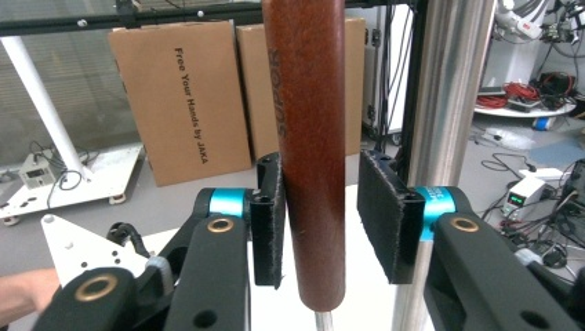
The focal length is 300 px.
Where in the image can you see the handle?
[311,138]

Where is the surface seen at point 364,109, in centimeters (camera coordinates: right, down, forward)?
(54.2, -41.5, 226.4)

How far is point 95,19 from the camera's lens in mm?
878

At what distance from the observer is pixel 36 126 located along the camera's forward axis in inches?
87.25

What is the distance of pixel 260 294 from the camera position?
0.431 metres

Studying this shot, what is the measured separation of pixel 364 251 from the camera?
0.488 meters

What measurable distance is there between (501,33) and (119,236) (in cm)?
286.6

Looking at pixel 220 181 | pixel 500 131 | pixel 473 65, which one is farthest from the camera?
pixel 500 131

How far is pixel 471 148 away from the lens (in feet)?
7.029

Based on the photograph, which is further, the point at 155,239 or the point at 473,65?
the point at 155,239

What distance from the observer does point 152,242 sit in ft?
1.869

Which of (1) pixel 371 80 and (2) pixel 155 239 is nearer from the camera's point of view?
(2) pixel 155 239

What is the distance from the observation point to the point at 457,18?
90 millimetres

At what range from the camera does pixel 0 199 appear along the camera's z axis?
187.7 cm

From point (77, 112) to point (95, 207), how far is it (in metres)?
0.980

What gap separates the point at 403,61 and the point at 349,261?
1.151m

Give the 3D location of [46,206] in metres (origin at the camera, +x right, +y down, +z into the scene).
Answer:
(-1.406, 0.237, 1.695)

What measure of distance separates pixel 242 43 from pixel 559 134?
239.5cm
